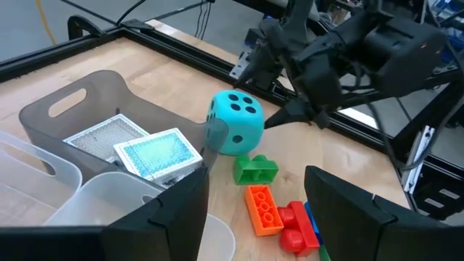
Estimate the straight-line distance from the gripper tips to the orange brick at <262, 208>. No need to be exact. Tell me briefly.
Right now, the orange brick at <262, 208> is 22 centimetres from the gripper tips.
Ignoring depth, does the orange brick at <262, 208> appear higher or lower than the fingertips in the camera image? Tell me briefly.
The orange brick at <262, 208> is lower in the camera image.
